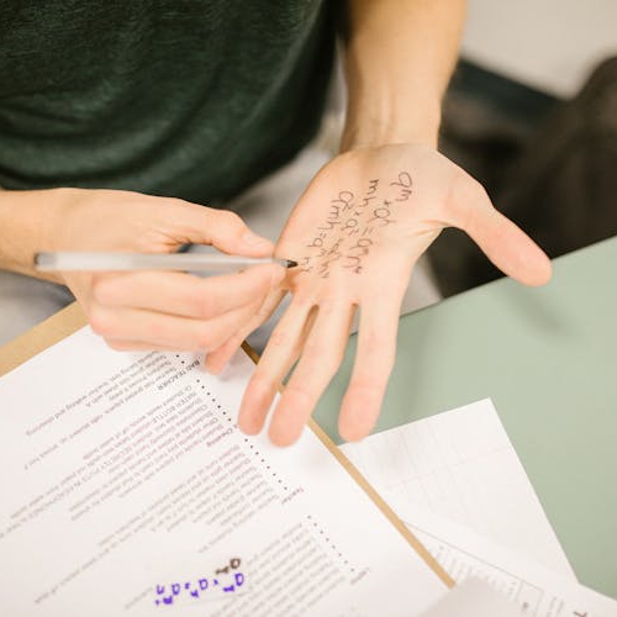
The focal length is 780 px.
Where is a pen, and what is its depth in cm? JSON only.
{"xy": [148, 260], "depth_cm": 36.6}
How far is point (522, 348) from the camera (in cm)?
45.5
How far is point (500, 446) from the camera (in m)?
0.43
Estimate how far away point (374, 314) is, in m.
0.43
